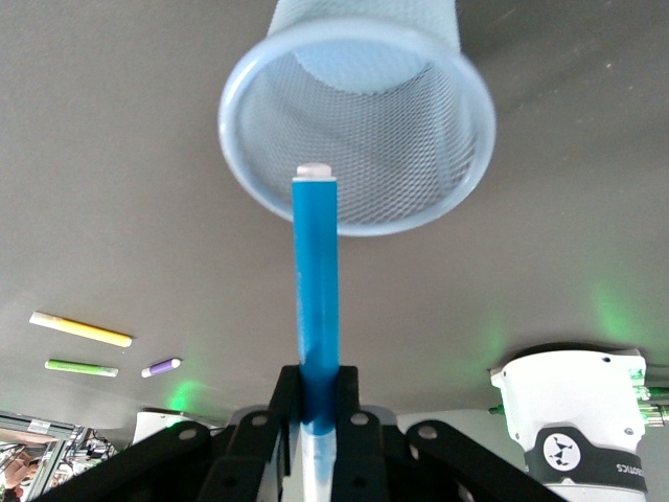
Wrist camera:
**Is the camera more than 9 cm away from the point at (598, 90)? Yes or no?**
yes

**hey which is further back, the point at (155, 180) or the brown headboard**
not in frame

**Can you see a blue marker? Yes or no?**
yes

**How much distance separates the camera from the blue cup at (355, 126)? (Unit: cm)**
roughly 20.3 cm

